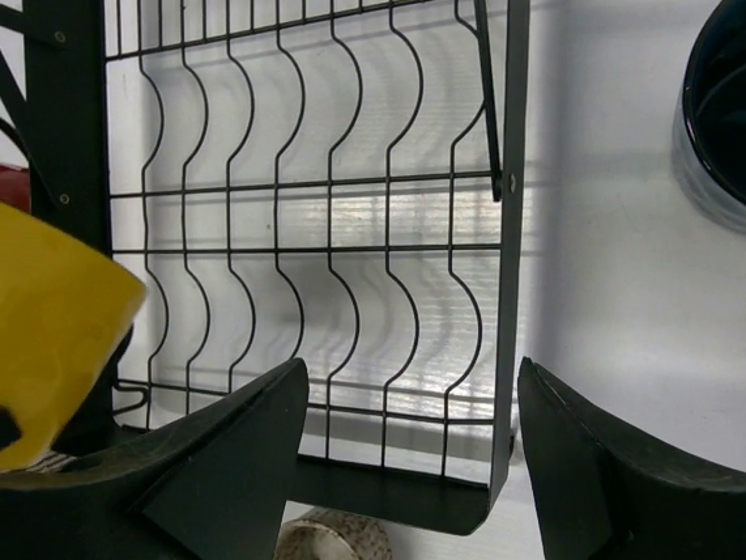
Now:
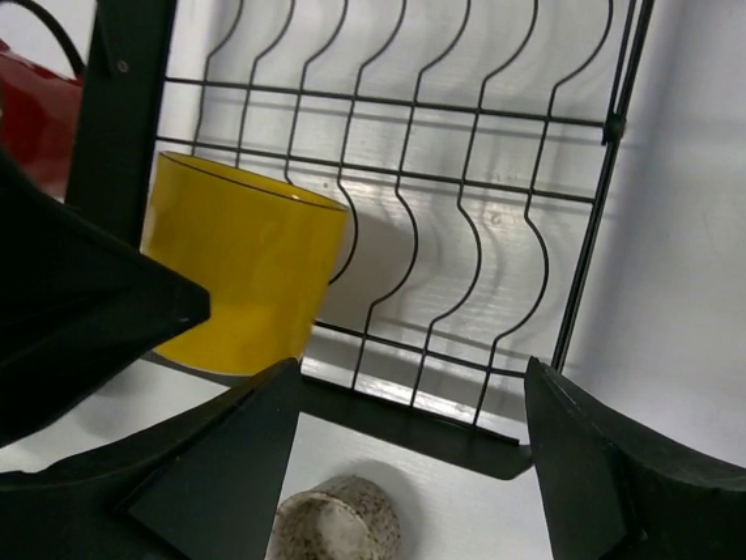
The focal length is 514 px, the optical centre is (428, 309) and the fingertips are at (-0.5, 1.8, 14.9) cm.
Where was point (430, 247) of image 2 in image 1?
[370, 314]
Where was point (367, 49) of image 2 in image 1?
[279, 139]
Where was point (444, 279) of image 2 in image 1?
[389, 341]
